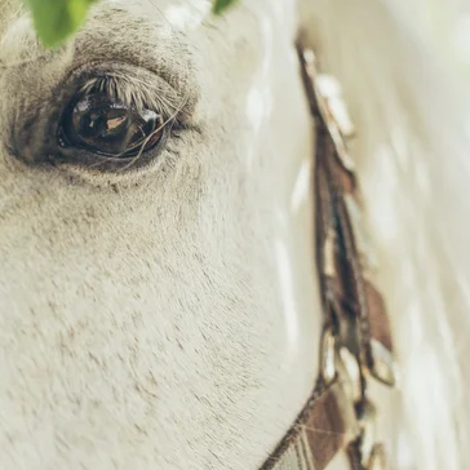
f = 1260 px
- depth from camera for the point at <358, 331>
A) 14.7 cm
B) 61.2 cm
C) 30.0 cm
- B
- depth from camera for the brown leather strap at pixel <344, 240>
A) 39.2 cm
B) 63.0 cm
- B
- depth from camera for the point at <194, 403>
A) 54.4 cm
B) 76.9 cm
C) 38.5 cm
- A
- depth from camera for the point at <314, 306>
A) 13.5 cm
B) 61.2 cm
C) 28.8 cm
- B
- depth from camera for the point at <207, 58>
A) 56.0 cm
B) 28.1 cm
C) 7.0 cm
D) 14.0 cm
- A
